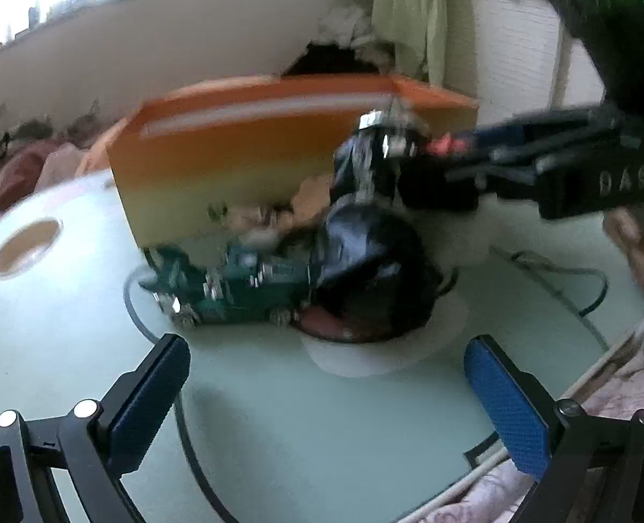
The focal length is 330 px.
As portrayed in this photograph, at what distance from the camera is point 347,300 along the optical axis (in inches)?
4.63

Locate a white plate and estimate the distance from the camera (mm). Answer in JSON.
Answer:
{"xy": [380, 357], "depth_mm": 126}

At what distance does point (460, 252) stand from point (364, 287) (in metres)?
0.08

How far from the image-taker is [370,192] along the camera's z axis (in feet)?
0.43

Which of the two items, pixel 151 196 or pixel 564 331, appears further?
pixel 151 196

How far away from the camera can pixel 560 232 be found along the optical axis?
0.19 m

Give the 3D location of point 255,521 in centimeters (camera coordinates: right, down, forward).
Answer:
(-2.0, 8.0, 7.6)

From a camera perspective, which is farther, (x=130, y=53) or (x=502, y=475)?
(x=130, y=53)

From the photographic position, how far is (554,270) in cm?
16.2

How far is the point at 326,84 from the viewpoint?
267 millimetres

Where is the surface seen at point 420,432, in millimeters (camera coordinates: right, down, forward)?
(34, 60, 100)

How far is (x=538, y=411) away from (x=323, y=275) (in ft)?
0.28

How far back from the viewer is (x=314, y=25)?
48.44 inches

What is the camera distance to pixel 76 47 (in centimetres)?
86.9

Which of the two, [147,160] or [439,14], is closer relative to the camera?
[147,160]

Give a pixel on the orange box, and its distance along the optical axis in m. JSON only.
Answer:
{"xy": [230, 165], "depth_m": 0.163}

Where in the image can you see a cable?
[606, 285]

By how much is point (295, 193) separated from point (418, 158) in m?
0.08

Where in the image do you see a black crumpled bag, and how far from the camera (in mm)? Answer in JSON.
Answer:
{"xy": [375, 271], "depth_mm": 112}

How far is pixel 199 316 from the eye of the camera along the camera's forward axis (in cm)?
13.0

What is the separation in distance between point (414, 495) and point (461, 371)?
0.05m

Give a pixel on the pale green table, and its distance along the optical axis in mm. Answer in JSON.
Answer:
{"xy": [327, 448], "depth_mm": 97}

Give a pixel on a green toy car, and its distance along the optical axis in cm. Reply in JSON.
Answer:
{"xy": [230, 287], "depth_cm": 12.6}
